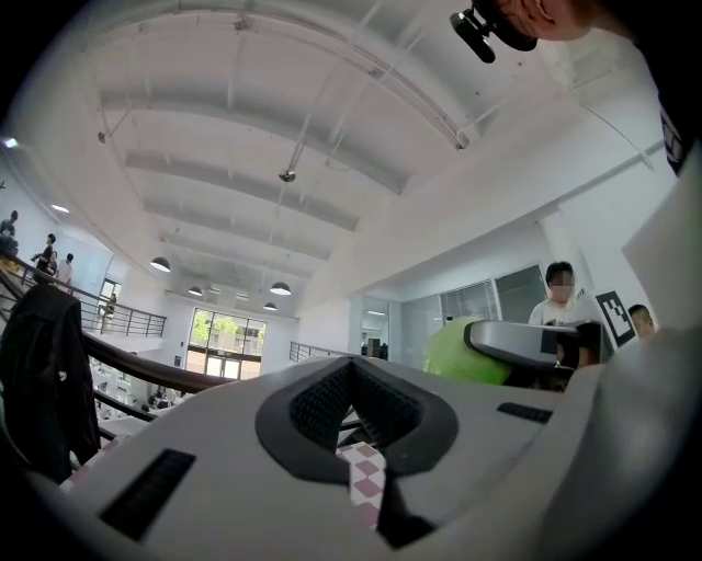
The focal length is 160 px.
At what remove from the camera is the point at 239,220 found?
12.251 feet

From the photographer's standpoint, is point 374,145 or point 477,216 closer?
point 477,216

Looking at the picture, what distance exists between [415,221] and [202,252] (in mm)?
6280

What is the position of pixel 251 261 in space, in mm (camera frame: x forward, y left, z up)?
(5287, 3487, 547)

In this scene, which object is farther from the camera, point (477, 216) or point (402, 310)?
point (402, 310)

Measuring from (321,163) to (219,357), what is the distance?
8718mm

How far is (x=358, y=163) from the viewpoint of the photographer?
225.2 centimetres

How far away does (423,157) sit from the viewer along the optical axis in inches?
81.69

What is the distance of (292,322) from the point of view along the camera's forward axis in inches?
290.52

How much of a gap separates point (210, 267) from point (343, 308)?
6006mm

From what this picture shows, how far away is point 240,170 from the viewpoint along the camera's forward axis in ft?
8.034

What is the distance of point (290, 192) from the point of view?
9.971 ft

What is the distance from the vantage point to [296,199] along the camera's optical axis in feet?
10.695

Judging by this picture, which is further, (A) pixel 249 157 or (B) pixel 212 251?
(B) pixel 212 251

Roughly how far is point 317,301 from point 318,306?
249 millimetres

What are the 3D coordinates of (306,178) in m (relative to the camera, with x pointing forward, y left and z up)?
(2.692, 0.810, 1.799)

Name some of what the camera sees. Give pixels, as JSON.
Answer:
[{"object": "vegetable", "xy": [461, 353]}]

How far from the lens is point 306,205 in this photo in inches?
128.26
